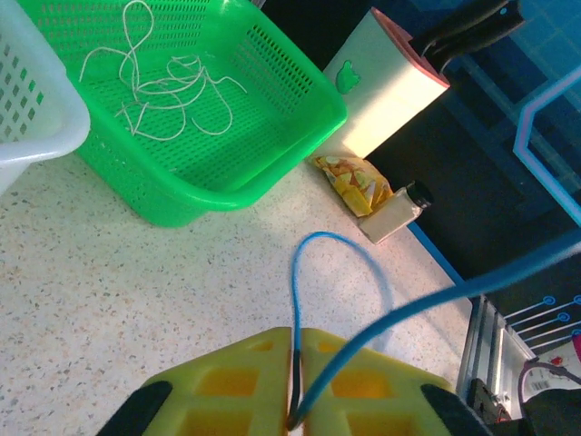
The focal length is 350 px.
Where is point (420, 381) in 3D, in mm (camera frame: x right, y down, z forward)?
(24, 30, 64)

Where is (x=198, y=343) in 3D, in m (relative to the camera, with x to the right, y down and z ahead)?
(-0.077, 0.105, 0.293)

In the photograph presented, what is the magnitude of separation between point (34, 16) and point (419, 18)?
1.758 feet

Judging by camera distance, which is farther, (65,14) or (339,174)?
(339,174)

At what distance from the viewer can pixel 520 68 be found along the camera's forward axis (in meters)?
0.529

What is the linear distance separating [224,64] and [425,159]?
38.6cm

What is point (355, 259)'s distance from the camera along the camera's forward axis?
49.1cm

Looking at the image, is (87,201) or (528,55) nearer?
(87,201)

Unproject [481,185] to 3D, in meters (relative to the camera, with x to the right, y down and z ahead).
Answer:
(0.333, -0.055, 0.611)

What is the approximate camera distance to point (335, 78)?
0.535 metres

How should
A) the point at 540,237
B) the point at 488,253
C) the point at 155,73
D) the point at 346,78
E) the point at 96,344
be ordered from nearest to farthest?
the point at 96,344, the point at 155,73, the point at 346,78, the point at 540,237, the point at 488,253

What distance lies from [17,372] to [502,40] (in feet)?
2.248

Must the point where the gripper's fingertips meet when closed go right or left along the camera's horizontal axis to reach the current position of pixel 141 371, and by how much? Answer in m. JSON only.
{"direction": "left", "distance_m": 0.110}

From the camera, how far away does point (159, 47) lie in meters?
0.449

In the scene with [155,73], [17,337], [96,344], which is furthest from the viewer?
[155,73]

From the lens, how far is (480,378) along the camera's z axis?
51.1 centimetres

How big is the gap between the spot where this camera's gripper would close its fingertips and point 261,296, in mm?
272

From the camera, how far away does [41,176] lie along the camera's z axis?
29.1cm

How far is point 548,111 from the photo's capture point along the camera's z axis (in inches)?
20.81

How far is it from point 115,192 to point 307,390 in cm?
31.3

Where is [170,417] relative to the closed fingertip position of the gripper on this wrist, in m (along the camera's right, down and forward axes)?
(-0.020, -0.003, -0.038)

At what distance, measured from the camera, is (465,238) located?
2.153 ft

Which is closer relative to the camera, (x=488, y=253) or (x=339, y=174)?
(x=339, y=174)

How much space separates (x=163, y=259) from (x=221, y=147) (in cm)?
17.9

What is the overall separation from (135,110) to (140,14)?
4.30 inches

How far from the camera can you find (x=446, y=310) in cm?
56.3

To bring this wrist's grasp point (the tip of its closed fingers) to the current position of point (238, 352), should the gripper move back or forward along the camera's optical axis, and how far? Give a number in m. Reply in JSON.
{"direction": "back", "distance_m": 0.018}
